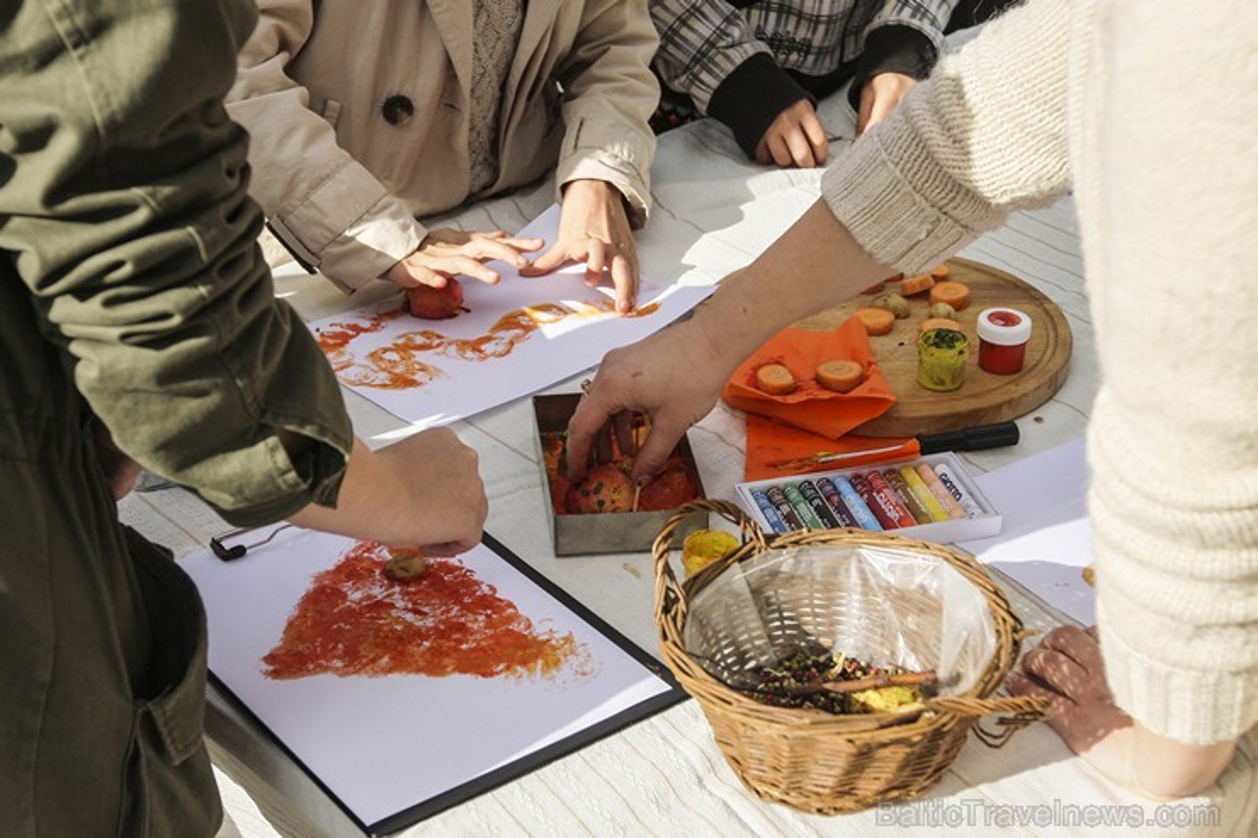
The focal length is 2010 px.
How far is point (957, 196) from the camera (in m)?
1.420
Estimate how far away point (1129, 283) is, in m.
1.001
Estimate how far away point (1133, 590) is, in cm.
106.2
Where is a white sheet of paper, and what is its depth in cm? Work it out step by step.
Location: (402, 709)
Endpoints: (211, 645), (663, 692)
Apparent size = √((663 − 211)² + (692 − 645)²) = 454 px
Real size ≈ 29.1 cm
Distance = focal length × real size / apparent size = 2010 × 29.1 / 454 = 128.8 cm
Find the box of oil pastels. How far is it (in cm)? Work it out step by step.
Location: (878, 500)
Endpoints: (738, 497), (993, 507)
Apparent size = √((993 − 738)² + (507 − 497)²) = 255 px
Real size ≈ 18.5 cm
Distance = focal length × real size / apparent size = 2010 × 18.5 / 255 = 145.8 cm
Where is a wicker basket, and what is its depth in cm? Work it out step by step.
Location: (820, 736)
Endpoints: (657, 624), (1000, 743)
Apparent size = √((1000 − 657)² + (743 − 624)²) = 363 px
Real size ≈ 21.3 cm
Distance = focal length × real size / apparent size = 2010 × 21.3 / 363 = 117.9 cm
